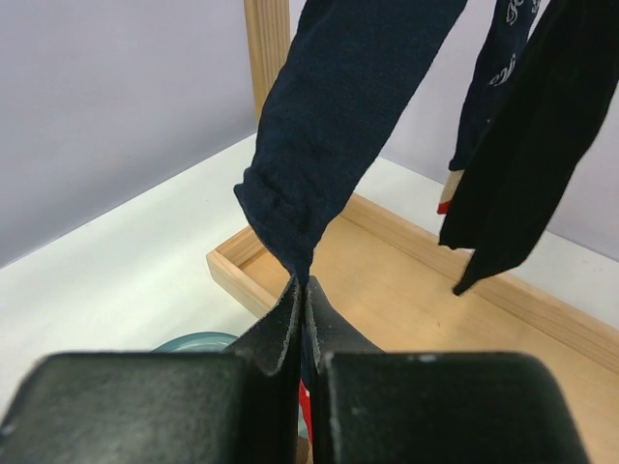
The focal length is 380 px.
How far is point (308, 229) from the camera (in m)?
0.14
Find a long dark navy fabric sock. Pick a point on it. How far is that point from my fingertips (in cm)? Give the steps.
Where the fingertips would meet: pixel (302, 285), depth ≈ 14.9 cm
Long dark navy fabric sock: pixel (362, 55), depth ≈ 13.8 cm
Ahead = object depth - fingertip depth = 13.8 - 14.9 = -1.1 cm
Right of the fingertips ≈ 2.2 cm
Down from the fingertips ≈ -8.6 cm
Distance = √(ahead² + right² + down²) = √((-1.1)² + 2.2² + (-8.6)²) = 8.9 cm
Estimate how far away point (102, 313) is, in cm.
50.2
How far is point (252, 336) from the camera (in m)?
0.09
